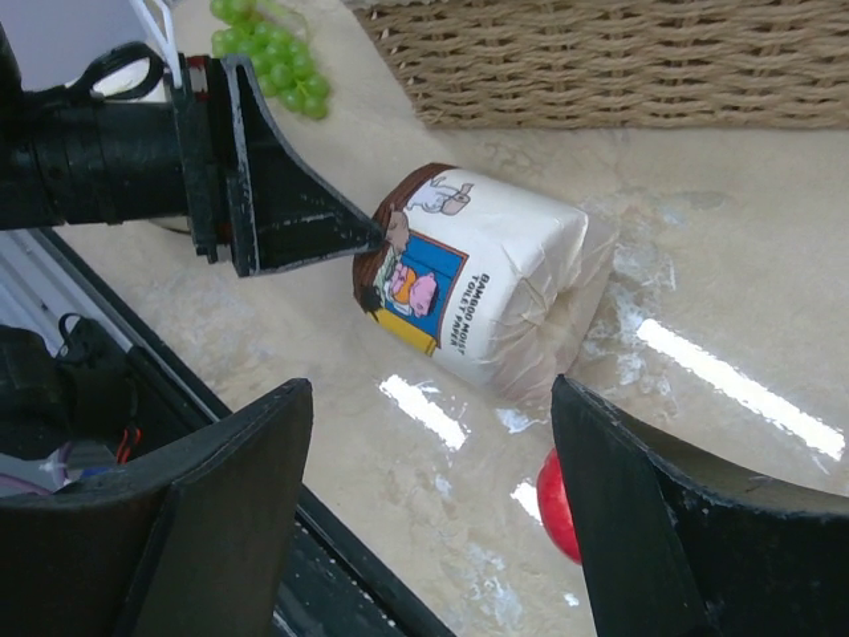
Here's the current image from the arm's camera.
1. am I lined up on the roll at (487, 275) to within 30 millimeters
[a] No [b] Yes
a
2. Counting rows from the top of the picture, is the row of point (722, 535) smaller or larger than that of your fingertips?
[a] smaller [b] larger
b
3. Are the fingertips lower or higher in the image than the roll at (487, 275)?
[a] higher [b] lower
b
